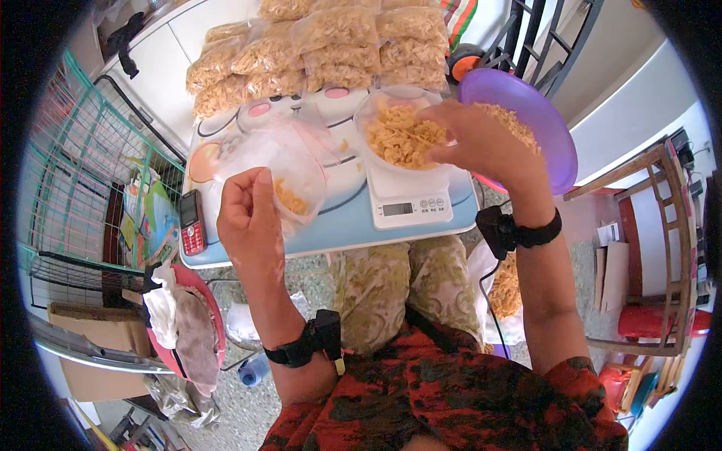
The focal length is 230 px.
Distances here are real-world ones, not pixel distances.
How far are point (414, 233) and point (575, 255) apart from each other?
4.078 feet

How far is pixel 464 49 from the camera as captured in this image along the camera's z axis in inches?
34.55

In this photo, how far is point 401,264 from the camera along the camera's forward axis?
379 mm

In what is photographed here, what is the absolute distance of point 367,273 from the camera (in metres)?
0.359

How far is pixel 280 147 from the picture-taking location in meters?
0.363

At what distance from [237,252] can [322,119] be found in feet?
1.053

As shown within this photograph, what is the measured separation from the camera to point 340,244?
0.354 meters

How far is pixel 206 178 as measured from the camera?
1.194 ft

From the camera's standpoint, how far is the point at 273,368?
0.757 feet

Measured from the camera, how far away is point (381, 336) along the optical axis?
1.156 ft

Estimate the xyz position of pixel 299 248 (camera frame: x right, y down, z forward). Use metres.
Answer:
(-0.109, 0.034, 0.348)

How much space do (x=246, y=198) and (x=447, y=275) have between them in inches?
14.09

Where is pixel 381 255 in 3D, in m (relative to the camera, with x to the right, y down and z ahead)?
(0.018, 0.047, 0.364)

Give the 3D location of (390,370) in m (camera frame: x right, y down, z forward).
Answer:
(0.026, 0.186, 0.255)

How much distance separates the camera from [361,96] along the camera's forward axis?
0.430 meters

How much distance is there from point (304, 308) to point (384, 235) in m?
0.619

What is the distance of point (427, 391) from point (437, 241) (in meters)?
0.276
